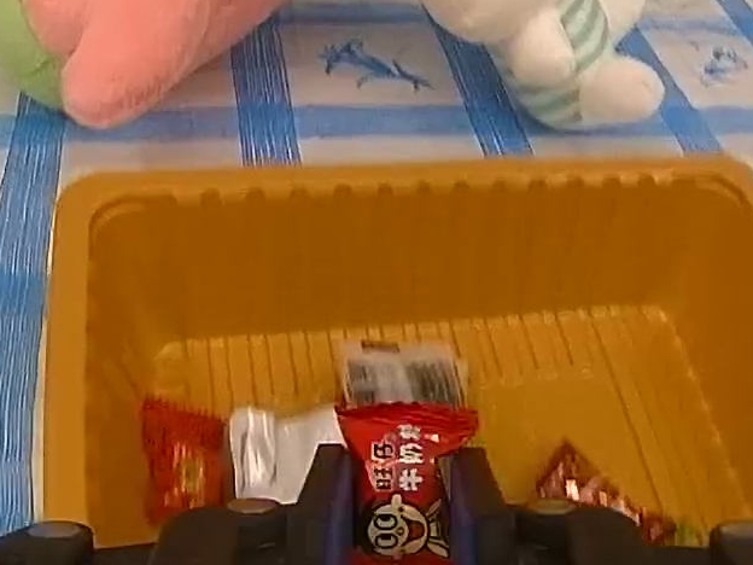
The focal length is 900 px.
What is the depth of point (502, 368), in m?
0.35
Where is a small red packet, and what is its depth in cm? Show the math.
Position in the image: (185, 444)
Edge pixels: (147, 461), (225, 461)
Apparent size = 225 - 147 = 78 px
True size ≈ 2.5 cm
Depth = focal length * true size / apparent size = 900 * 2.5 / 78 = 28.8 cm
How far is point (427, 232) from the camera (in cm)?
33.0
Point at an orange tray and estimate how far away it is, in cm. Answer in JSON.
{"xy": [647, 314], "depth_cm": 37.7}
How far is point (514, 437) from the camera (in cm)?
32.8
